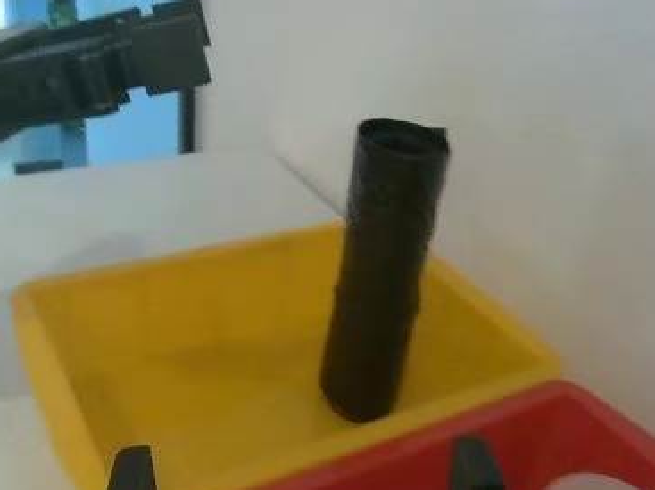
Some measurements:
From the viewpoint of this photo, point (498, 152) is 456 mm away.
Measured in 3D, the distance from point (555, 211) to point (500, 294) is 72 mm.
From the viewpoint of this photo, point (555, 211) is 421 mm away.
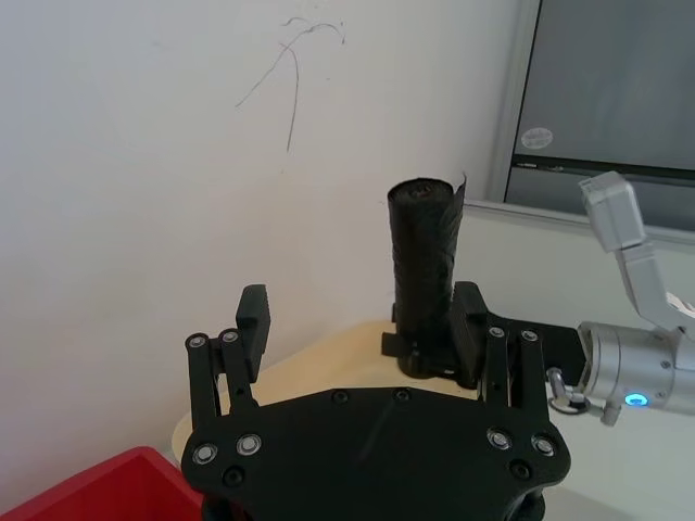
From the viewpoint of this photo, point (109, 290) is 351 mm away.
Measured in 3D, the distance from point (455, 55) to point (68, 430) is 723 mm.
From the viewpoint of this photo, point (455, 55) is 702 mm away.
